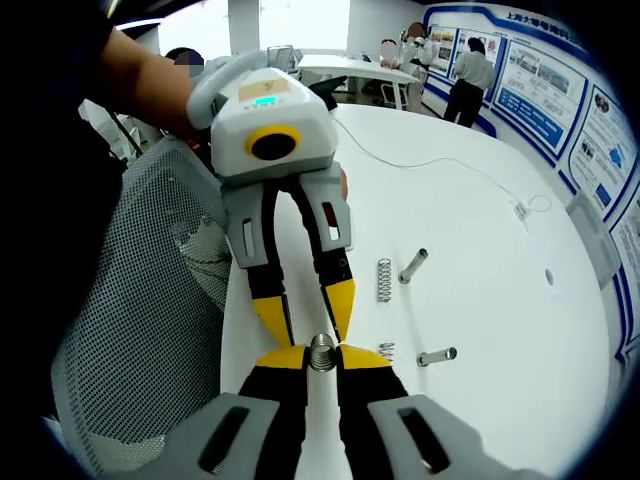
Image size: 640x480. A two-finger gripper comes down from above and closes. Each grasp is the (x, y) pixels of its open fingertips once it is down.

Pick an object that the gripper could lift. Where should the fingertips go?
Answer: [[394, 257], [429, 278]]

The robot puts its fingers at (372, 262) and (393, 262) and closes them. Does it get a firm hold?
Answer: No

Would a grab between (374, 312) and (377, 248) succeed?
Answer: No

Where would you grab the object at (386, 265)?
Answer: [[384, 312], [386, 251]]

